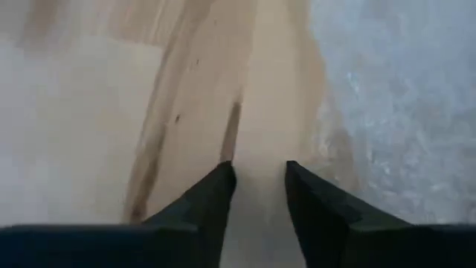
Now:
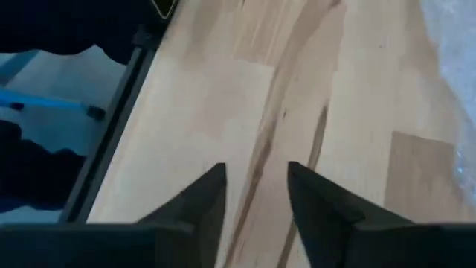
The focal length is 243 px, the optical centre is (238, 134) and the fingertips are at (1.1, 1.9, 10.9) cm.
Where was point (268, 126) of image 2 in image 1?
[154, 136]
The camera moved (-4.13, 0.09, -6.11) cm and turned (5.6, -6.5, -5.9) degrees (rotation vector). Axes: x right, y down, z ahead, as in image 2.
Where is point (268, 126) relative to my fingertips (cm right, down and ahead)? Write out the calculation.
In image 1: (154, 136)
Lens distortion: small
With the camera's turn undone = (154, 136) rotated by (-5.6, 6.5, 5.9) degrees = (183, 152)
Parallax in x = 183 − 268 = -85 px
Pixels from centre = 183 − 238 = -55 px
Depth = (focal length × move right − pixels from centre × move ahead) / parallax = (243 × (-4.13) − (-55) × (-6.11)) / (-85) = (-1003.59 − 336.05) / (-85) = -1339.64 / (-85) = 15.8 cm
Right of the camera = (x − centre x) × depth / focal length = (268 − 238) × 15.8 / 243 = 2.0 cm
Down from the camera = (y − centre y) × depth / focal length = (126 − 134) × 15.8 / 243 = -0.5 cm
Offset = (right, down, depth) − fingertips = (2.0, -0.5, 15.8) − (1.1, 1.9, 10.9) = (0.9, -2.4, 4.9) cm
Between the fingers? no
